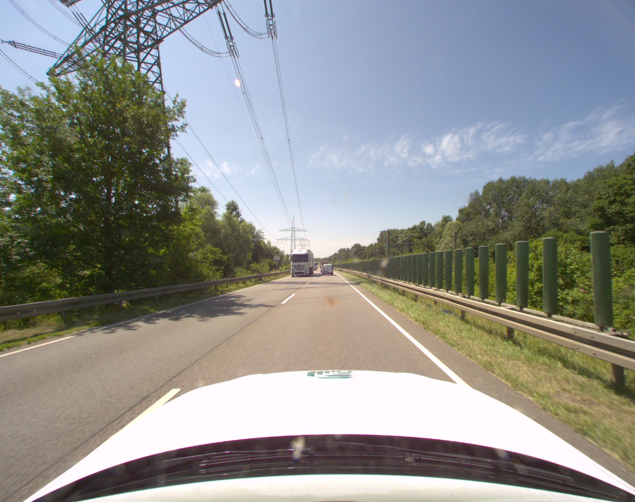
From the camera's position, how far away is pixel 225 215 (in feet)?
146

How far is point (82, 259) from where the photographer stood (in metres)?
11.4

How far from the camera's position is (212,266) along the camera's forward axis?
85.4ft

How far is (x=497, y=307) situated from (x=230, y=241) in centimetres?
4271

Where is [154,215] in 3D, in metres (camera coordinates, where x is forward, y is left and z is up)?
(14.69, 8.33, 1.73)

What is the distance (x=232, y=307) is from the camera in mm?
10435

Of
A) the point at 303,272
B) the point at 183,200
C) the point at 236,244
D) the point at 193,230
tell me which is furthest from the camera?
the point at 236,244

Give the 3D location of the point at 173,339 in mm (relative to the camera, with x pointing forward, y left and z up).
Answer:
(5909, 3034, -1855)

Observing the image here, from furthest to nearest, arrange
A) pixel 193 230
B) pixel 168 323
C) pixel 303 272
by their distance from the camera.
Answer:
pixel 303 272
pixel 193 230
pixel 168 323

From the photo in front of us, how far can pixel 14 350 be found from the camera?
5.43 m

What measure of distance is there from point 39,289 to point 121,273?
284 cm

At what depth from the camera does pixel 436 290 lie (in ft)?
30.3

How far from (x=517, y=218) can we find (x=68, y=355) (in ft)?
224

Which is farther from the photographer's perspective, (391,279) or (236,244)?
(236,244)

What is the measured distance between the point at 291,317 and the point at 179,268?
1240 cm

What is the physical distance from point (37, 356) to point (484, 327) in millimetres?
8746

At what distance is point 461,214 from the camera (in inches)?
3104

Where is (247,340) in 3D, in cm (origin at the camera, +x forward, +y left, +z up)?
(578, 146, -185)

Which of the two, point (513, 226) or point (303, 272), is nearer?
point (303, 272)

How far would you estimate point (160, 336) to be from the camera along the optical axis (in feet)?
20.6

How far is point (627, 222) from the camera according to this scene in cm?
3116

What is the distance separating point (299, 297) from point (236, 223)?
34.8m

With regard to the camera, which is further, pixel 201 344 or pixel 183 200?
pixel 183 200
